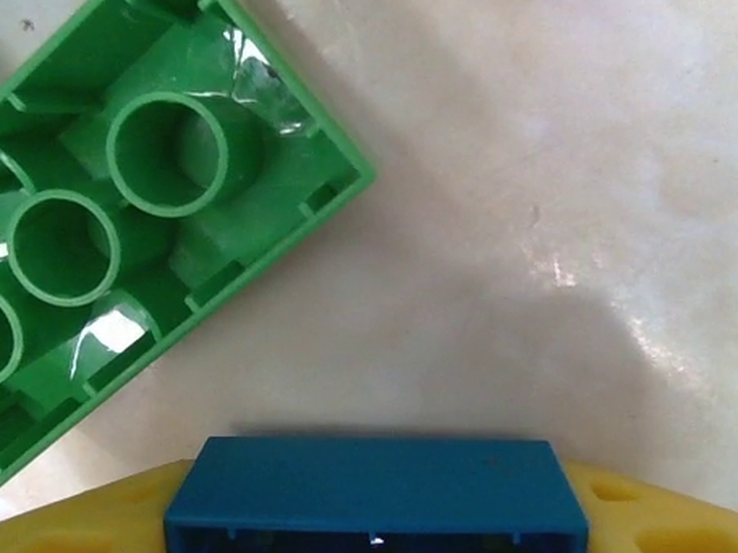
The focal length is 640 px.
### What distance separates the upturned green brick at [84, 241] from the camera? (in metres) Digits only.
0.084

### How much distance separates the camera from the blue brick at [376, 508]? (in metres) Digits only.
0.073

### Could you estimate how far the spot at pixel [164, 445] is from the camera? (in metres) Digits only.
0.098

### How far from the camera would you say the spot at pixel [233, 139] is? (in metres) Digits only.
0.072

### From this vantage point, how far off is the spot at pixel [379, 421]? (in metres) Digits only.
0.095

